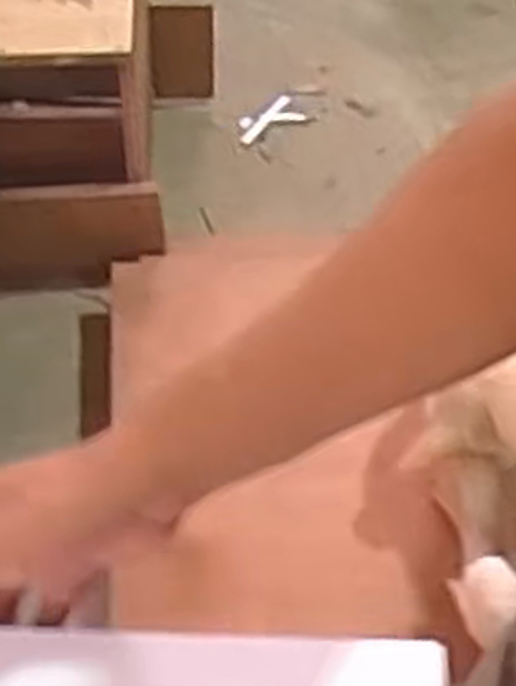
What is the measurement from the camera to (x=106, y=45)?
1.255 metres

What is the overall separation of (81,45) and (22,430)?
536mm

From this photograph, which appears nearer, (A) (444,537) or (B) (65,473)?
(B) (65,473)

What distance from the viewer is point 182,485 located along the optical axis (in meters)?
0.498

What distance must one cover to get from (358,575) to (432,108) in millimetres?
761

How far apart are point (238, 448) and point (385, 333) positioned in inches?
3.11

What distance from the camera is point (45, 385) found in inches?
61.50

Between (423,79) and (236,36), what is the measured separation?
0.300 meters

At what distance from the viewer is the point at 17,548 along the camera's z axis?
49.4 cm

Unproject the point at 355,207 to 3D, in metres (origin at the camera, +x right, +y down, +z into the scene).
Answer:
(0.141, -0.201, 1.756)

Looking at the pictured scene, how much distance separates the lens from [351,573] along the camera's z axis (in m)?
1.412

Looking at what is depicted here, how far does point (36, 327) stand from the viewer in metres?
1.621

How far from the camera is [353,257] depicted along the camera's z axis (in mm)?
453

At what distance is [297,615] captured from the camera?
143.0 cm

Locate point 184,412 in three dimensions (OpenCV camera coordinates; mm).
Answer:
(-30, 28, 485)

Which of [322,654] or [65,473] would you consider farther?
[322,654]

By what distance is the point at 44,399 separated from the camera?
5.119 ft

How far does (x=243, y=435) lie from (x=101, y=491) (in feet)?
0.207

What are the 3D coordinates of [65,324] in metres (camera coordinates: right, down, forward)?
(-0.265, -0.026, 1.622)

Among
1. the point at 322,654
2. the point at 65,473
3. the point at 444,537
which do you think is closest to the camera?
the point at 65,473

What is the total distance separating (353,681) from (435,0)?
160.9 cm

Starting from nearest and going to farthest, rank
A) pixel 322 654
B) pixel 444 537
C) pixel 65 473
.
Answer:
pixel 65 473 < pixel 322 654 < pixel 444 537
